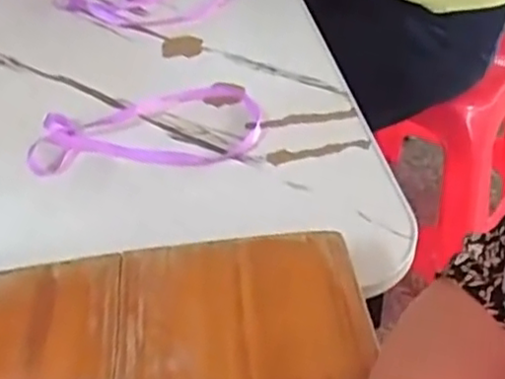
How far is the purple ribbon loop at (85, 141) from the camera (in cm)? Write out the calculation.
Opposite edges: (26, 157), (261, 116)
Real span ≈ 20.4 cm
Span in pixels = √((261 - 26)² + (157 - 116)²) = 239 px
Focal length ≈ 680 px
Depth = focal length × real span / span in pixels = 680 × 20.4 / 239 = 58.0 cm
